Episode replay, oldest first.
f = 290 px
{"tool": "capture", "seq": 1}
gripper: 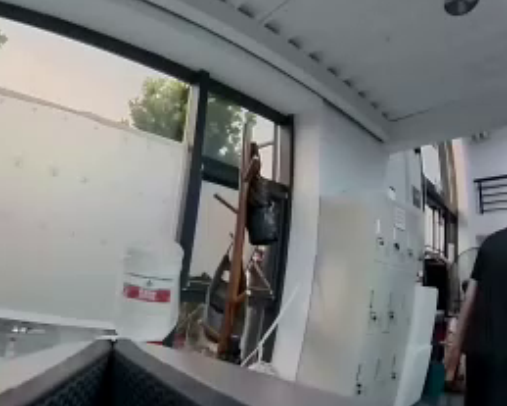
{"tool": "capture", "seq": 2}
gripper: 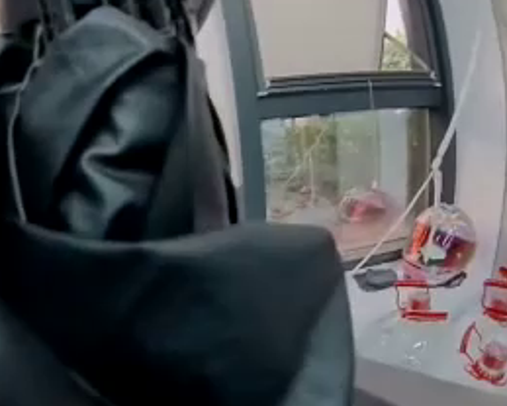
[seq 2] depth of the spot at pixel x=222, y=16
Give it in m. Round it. Around 0.9 meters
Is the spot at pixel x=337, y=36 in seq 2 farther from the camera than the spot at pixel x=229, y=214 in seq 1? No
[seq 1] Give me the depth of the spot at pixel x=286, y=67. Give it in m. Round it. Around 2.2 meters
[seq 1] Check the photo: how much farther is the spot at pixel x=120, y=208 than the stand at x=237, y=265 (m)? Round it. Around 0.7 meters
